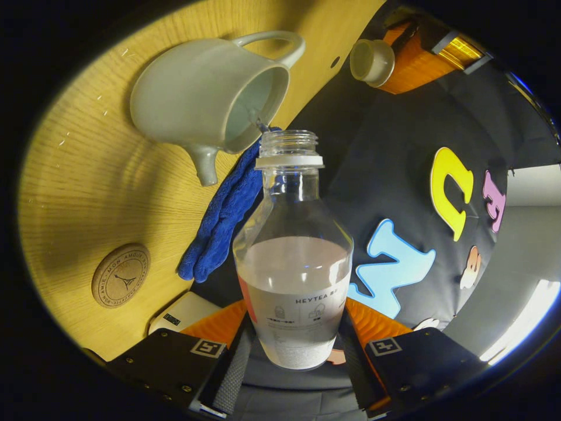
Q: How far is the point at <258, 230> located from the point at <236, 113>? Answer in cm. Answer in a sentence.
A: The point at <258, 230> and the point at <236, 113> are 9.3 cm apart.
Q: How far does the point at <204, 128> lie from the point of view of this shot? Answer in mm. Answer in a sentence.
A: The point at <204, 128> lies at roughly 70 mm from the camera.
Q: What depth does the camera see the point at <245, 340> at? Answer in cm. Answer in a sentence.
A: The estimated depth of the point at <245, 340> from the camera is 8.3 cm.
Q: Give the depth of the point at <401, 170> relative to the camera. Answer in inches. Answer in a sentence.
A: Measured from the camera, the point at <401, 170> is 19.4 in away.
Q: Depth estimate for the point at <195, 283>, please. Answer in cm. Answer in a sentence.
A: The distance between the lens and the point at <195, 283> is 45.6 cm.
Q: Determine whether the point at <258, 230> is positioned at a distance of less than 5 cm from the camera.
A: no
